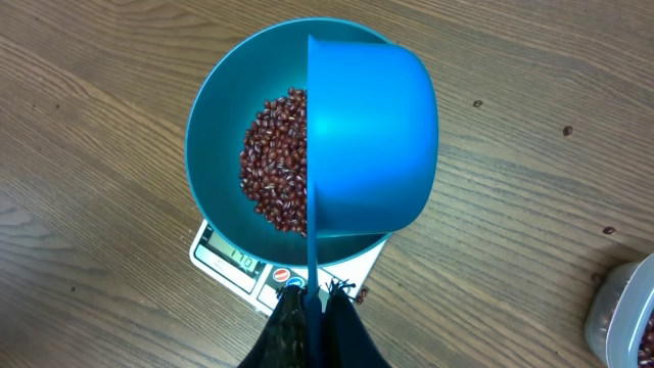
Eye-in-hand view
The real-world distance between the surface at [420, 353] and the surface at [363, 102] is approximately 25.7 centimeters.
The real-world distance between the surface at [489, 119] and the surface at [96, 25] is approximately 45.2 centimeters.
The real-world distance between the surface at [48, 275] and the surface at [553, 175] is approximately 50.7 centimeters.
In the depth comparison of the surface at [553, 175] and the surface at [363, 102], the closer one is the surface at [363, 102].
From the lens, the surface at [48, 275] is about 35.2 centimeters away.
The surface at [420, 353] sits 27.7 centimeters from the camera.
